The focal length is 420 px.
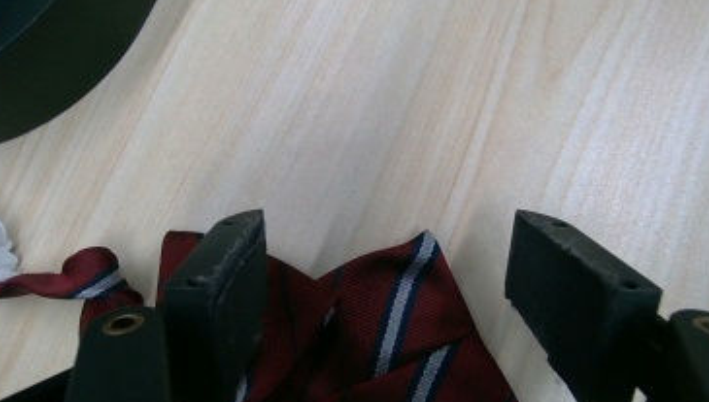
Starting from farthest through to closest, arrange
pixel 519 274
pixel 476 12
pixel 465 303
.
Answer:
pixel 476 12
pixel 465 303
pixel 519 274

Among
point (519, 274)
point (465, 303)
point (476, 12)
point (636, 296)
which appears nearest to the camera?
point (636, 296)

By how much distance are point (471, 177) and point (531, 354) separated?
5.1 cm

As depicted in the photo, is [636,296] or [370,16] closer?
[636,296]

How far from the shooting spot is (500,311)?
0.114m

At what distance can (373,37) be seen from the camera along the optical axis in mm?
137

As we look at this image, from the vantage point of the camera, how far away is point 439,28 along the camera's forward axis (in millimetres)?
135

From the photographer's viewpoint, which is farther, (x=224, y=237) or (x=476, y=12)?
(x=476, y=12)

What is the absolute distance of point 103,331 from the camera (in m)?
0.061

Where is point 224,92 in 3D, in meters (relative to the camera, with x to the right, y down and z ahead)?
(-0.043, -0.036, 0.139)

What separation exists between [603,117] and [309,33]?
0.307 ft

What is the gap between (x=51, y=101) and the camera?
0.139 m

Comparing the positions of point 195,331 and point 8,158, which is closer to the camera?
point 195,331

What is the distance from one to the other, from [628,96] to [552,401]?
0.088m

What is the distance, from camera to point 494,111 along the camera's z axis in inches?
4.99

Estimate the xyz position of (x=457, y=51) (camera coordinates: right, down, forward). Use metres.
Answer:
(0.032, -0.046, 0.132)

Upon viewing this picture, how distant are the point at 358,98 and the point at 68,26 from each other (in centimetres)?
8.9

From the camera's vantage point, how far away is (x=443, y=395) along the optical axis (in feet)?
0.340

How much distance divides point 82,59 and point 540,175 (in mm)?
147

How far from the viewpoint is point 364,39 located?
137 mm

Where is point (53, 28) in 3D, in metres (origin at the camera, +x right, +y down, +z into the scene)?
(-0.087, -0.050, 0.122)

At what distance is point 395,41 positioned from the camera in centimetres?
13.5
